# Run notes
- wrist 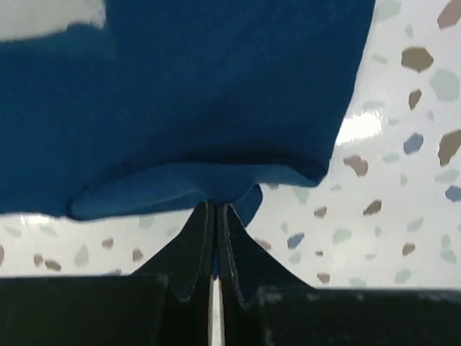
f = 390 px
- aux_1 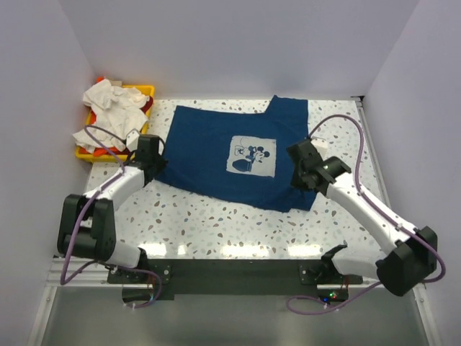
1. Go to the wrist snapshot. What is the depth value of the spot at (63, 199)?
290 millimeters
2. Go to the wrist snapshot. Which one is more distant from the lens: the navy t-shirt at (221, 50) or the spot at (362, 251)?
the spot at (362, 251)
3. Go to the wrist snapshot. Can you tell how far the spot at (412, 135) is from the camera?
274 millimeters
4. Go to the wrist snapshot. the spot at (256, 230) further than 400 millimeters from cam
no
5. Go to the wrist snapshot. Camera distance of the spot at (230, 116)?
271 millimeters
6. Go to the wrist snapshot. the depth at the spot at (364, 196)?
288 millimeters
